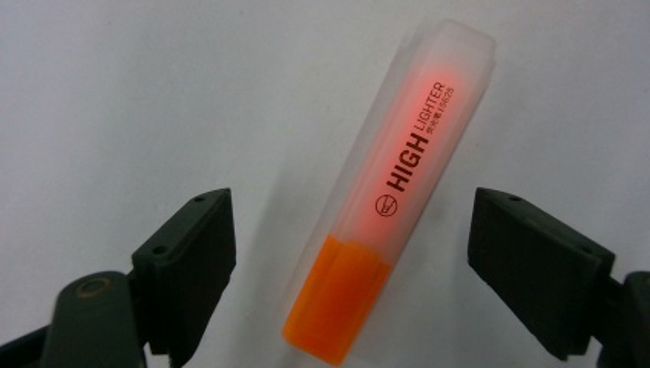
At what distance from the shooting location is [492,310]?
0.12 metres

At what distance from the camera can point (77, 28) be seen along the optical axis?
0.13 meters

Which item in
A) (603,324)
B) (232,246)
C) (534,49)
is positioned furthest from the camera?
(534,49)

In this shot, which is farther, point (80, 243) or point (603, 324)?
point (80, 243)

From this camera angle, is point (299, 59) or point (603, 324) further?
point (299, 59)

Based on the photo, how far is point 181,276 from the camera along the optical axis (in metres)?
0.07

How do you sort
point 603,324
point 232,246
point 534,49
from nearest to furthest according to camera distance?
point 603,324 < point 232,246 < point 534,49

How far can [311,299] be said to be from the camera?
10.9 centimetres

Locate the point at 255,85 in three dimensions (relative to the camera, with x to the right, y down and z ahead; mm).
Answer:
(-25, -37, 123)

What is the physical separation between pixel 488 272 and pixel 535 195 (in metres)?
0.05

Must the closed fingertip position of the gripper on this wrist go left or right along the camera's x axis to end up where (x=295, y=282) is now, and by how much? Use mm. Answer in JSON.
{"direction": "left", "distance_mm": 21}

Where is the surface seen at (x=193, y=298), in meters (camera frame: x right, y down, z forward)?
(-0.028, 0.025, 0.071)

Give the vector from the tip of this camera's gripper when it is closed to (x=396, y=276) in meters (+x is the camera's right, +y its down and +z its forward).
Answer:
(0.016, 0.027, 0.007)

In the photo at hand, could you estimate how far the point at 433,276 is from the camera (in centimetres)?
11.8

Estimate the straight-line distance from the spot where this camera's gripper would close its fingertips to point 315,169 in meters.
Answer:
0.02

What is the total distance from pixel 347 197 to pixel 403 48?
57 mm

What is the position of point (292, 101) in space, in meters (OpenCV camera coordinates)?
(-0.011, -0.030, 0.122)

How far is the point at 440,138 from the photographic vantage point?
0.10m

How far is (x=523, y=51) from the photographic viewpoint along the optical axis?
0.381ft

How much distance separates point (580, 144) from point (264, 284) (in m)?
0.12

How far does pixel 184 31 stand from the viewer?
0.12 metres

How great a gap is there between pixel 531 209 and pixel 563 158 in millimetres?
53

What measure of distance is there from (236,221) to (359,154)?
0.05 m

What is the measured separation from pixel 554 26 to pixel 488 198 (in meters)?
0.08

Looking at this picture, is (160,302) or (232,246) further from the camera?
(232,246)

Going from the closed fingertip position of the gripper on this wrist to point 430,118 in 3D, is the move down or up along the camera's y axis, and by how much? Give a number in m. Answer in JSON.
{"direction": "up", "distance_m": 0.027}

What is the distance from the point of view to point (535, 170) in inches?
4.56
